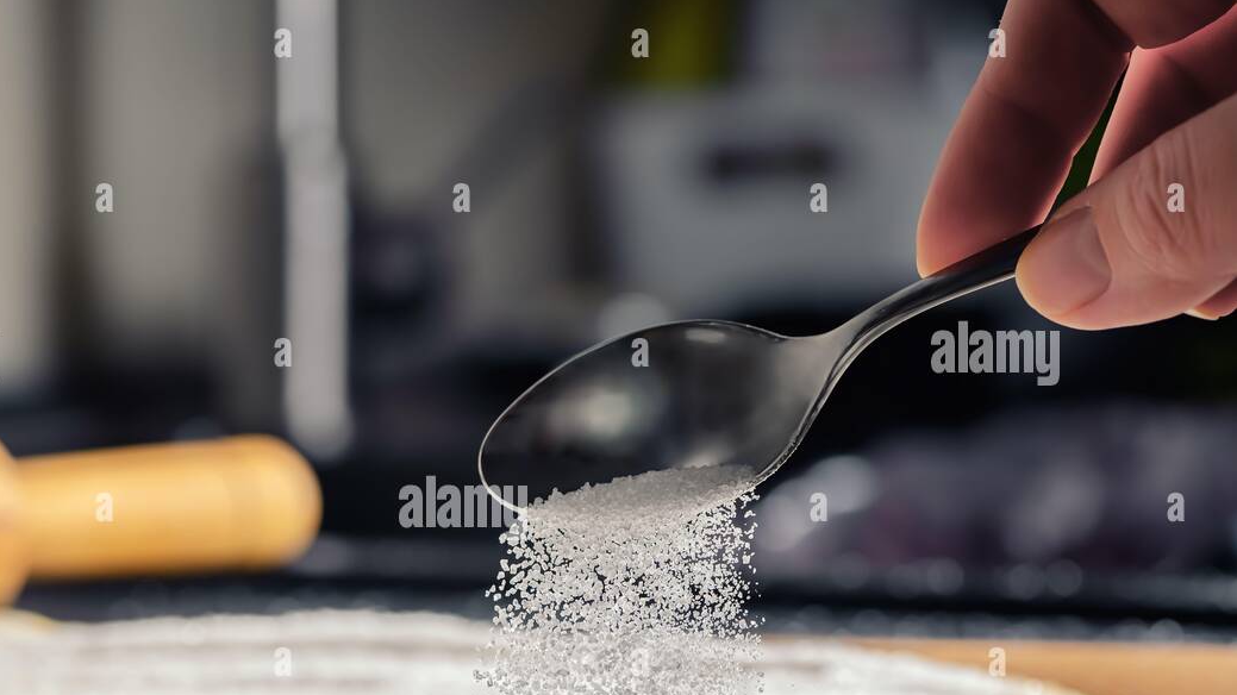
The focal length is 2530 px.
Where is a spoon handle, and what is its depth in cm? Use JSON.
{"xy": [937, 289], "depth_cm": 35.6}
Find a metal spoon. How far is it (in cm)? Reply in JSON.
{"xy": [697, 392], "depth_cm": 37.6}
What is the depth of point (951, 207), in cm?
42.3
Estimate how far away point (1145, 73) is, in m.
0.413
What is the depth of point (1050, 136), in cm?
41.9
